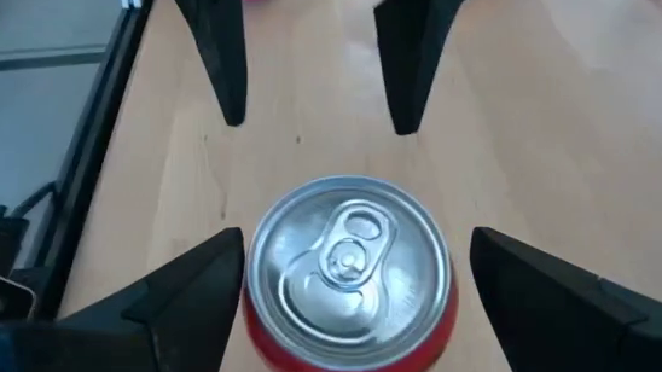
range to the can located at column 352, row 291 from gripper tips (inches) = 0.6
